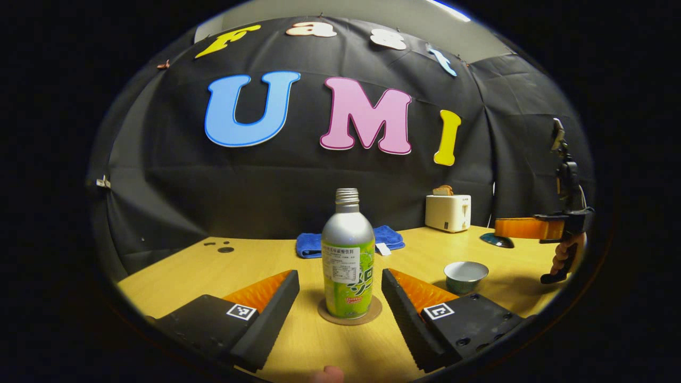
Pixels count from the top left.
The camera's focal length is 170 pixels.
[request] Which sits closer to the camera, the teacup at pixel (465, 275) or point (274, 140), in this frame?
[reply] The teacup at pixel (465, 275).
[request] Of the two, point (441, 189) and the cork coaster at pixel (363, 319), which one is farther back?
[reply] Point (441, 189).
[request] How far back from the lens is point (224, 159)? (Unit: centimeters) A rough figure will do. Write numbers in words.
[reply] Forty-two centimetres.
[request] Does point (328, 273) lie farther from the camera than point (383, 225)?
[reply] No.
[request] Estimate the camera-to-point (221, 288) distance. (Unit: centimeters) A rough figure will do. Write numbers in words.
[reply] Twenty centimetres.
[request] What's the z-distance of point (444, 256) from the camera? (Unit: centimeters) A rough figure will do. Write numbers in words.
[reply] Thirty-six centimetres.
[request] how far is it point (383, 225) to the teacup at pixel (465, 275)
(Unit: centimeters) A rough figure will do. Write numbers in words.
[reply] Forty-four centimetres.
